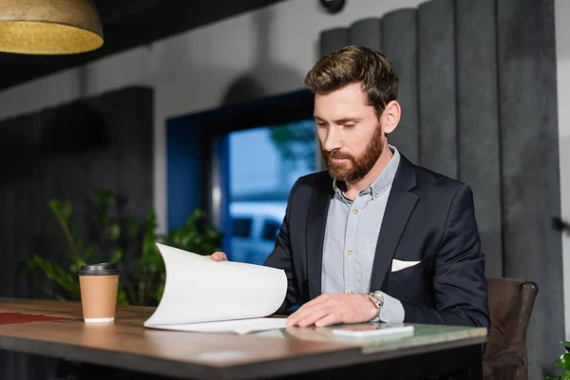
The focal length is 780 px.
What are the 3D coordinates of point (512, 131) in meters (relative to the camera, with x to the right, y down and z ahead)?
(0.87, -0.22, 2.98)

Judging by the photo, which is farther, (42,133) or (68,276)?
(42,133)

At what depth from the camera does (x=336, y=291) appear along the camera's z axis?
206 centimetres

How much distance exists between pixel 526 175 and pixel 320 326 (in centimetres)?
175

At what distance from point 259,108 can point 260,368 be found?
3.80 m

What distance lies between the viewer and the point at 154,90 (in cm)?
523

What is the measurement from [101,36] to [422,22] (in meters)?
1.44

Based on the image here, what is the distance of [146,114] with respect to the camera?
5.19 metres

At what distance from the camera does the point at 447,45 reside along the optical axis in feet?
10.6

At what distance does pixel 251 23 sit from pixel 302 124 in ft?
2.17

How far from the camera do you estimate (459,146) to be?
3.19 m

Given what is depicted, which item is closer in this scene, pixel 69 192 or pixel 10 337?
pixel 10 337

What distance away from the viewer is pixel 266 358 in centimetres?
107

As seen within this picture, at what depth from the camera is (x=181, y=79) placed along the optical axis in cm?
502

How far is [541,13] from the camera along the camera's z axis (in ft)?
9.64

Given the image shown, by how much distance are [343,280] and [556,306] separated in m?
1.23

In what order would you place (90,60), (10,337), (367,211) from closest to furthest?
(10,337), (367,211), (90,60)

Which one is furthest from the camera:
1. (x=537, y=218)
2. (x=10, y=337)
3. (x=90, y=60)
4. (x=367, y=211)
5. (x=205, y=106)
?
(x=90, y=60)

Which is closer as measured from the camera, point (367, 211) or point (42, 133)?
point (367, 211)

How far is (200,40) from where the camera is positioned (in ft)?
16.0

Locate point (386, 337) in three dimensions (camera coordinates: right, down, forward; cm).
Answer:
(16, 24, 127)

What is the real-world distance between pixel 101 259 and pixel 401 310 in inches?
159

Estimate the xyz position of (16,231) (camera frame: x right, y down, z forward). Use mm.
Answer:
(-2128, 328, 6211)
